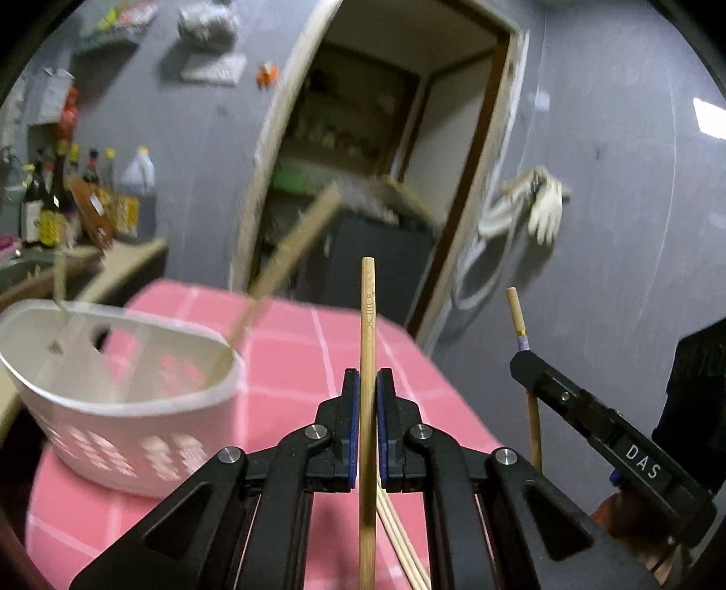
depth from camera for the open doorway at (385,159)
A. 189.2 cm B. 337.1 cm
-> A.
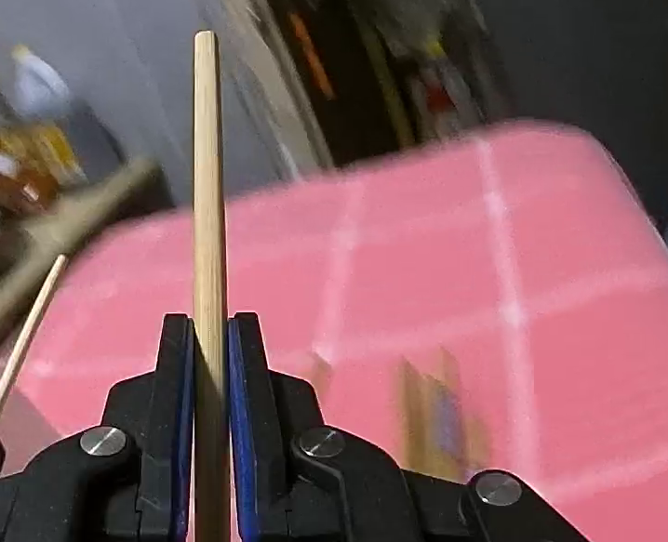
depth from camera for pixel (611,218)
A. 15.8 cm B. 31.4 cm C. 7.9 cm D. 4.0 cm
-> B.
